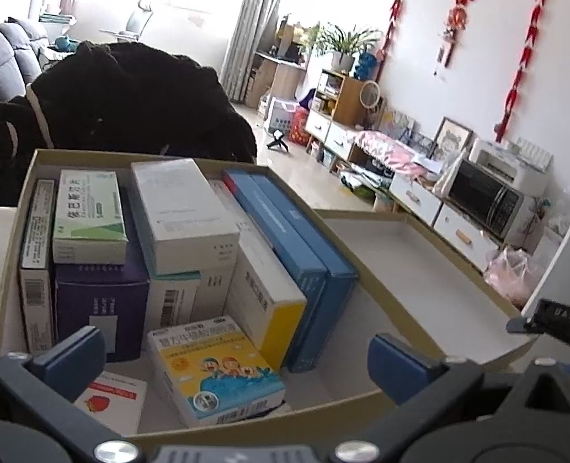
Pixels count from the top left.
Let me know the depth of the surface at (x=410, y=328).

Approx. 0.26m

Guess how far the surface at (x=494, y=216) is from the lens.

Approx. 1.91m

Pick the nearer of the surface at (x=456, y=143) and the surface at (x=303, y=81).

The surface at (x=456, y=143)

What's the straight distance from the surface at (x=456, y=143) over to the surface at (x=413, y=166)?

Approx. 0.34m

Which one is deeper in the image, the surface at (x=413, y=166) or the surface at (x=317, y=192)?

The surface at (x=317, y=192)

